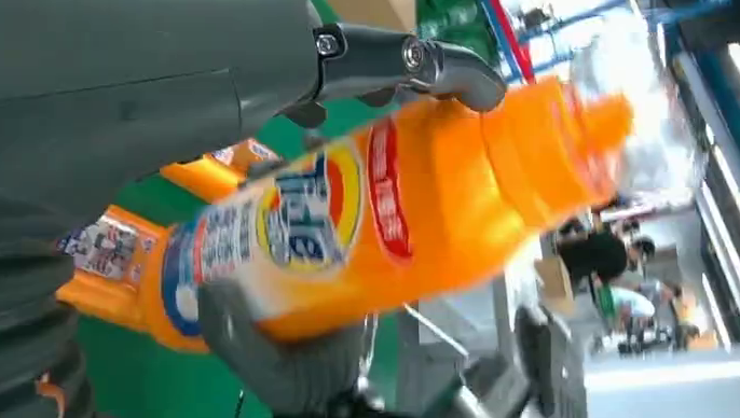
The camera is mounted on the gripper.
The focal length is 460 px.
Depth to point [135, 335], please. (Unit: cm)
Looking through the camera, point [135, 335] is about 39.9 cm away.

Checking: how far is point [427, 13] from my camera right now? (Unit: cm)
From where the picture was taken, point [427, 13] is about 268.7 cm away.

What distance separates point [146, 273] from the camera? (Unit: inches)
From where the picture was taken, point [146, 273] is about 13.2 in away.

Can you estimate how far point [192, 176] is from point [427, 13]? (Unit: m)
Between point [427, 13] and point [192, 176], the distance is 2.550 m.

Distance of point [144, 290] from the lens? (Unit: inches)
Point [144, 290] is at a depth of 13.1 in.

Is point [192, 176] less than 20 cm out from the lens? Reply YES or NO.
NO

